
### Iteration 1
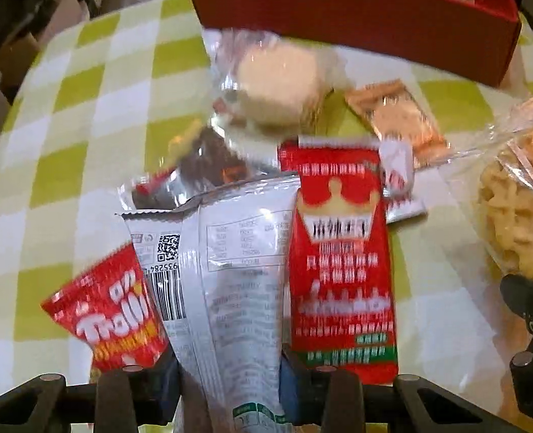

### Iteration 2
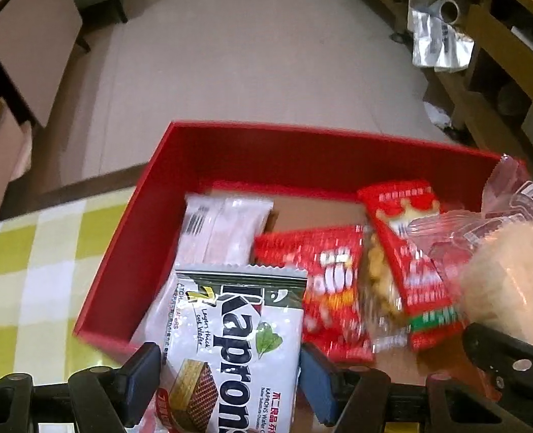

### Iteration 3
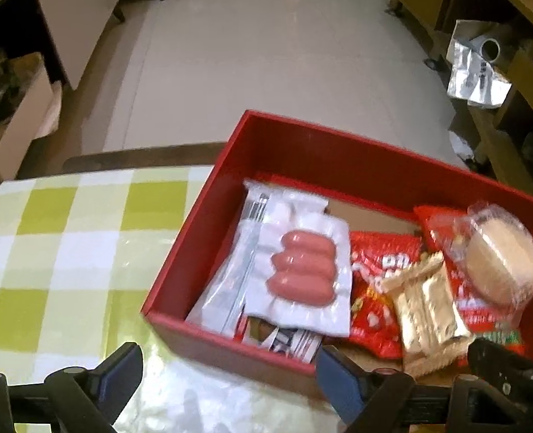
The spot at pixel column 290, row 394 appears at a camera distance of 23.5 centimetres.
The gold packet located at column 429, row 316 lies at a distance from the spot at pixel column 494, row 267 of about 5.5 centimetres.
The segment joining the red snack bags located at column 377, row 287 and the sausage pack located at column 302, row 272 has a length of 6.1 centimetres.
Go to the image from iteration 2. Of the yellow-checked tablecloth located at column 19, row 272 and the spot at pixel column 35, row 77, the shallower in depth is the yellow-checked tablecloth located at column 19, row 272.
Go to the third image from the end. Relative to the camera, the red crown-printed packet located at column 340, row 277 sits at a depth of 19.9 centimetres.
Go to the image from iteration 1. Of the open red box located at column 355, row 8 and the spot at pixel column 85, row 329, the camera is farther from the open red box located at column 355, row 8.
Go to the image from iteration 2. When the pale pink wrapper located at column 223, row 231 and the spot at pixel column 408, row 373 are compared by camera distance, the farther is the pale pink wrapper located at column 223, row 231.
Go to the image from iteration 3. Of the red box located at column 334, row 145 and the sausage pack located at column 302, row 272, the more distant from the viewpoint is the red box.
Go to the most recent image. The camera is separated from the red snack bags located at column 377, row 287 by 26.0 centimetres.
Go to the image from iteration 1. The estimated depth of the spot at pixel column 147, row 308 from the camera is 20.3 centimetres.
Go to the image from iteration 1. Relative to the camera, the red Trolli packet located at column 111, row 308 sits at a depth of 20.9 centimetres.
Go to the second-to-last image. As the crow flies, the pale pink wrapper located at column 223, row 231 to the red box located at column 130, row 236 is 6.7 centimetres.
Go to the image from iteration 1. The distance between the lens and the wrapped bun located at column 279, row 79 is 23.4 centimetres.
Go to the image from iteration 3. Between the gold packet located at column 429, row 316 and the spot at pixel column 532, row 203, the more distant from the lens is the spot at pixel column 532, row 203.
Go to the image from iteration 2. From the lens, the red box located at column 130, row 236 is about 24.0 centimetres away.
